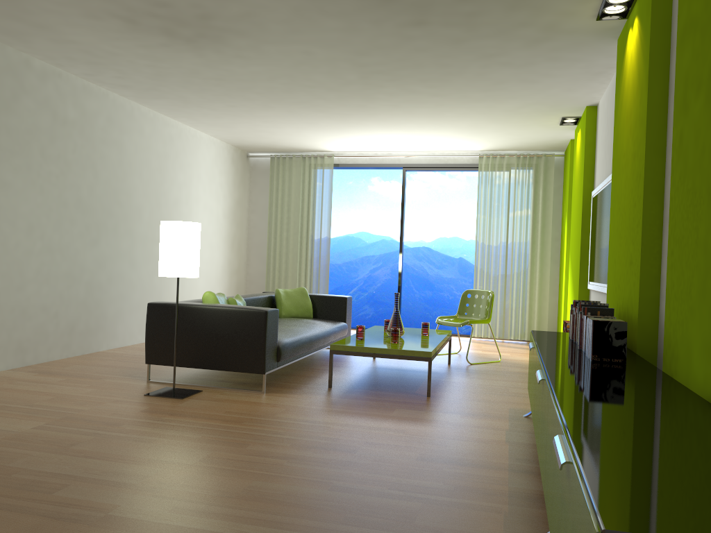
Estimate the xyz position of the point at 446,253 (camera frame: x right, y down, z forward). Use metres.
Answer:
(2.23, -0.31, 15.03)

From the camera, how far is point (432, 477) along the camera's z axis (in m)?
2.92

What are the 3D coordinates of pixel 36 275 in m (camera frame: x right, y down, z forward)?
(-2.78, 0.08, 5.36)

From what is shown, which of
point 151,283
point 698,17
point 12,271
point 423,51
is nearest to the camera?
point 698,17

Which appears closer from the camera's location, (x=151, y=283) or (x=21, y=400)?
(x=21, y=400)

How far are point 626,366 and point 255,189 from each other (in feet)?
24.7

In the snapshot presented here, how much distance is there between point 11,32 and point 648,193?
4.60m

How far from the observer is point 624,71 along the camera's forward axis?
398 cm

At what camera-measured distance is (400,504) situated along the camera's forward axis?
257 cm

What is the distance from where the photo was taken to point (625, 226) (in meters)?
3.73

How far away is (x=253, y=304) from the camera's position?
20.3ft

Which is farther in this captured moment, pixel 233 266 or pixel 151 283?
pixel 233 266

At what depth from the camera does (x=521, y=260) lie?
335 inches

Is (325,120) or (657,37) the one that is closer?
(657,37)

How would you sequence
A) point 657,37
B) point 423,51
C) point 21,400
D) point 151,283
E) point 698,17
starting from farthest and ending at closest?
point 151,283
point 423,51
point 21,400
point 657,37
point 698,17

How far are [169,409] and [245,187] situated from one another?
5.88 m

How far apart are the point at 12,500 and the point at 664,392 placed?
2530mm

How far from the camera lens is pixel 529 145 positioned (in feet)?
26.5

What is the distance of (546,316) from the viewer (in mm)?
8384

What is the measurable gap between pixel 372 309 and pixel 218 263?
707 centimetres

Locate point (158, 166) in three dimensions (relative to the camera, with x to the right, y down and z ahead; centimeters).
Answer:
(-228, -116, 713)

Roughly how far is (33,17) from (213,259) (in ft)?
14.8

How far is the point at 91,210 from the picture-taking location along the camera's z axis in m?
6.03
